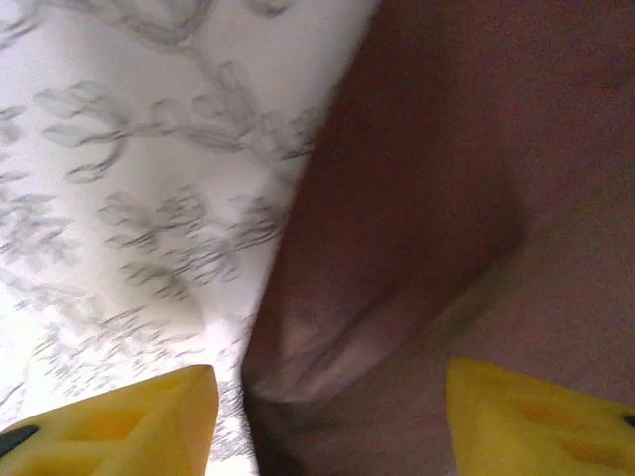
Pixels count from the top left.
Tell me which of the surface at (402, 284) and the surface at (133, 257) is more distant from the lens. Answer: the surface at (402, 284)
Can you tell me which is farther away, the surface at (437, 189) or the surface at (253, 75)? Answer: the surface at (437, 189)
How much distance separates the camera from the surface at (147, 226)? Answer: 3 inches
